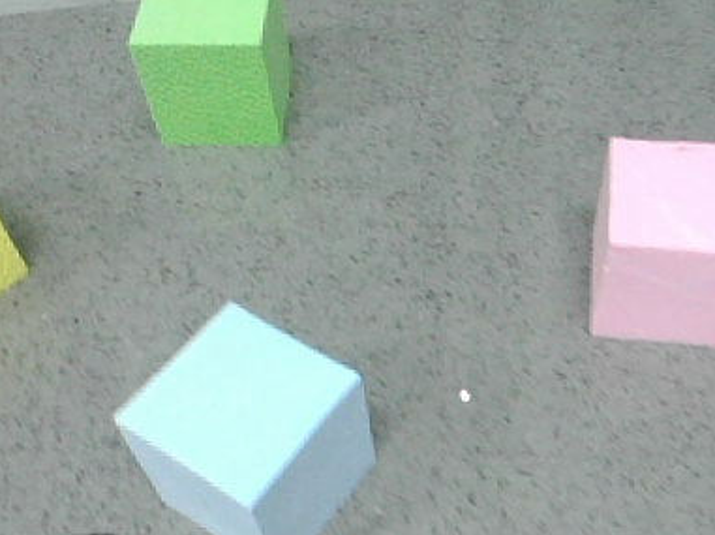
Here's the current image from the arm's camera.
In the depth comparison of the blue block at (248, 432) and the pink cube at (682, 239), the closer one is the blue block.
The blue block at (248, 432) has a width of 8 centimetres.
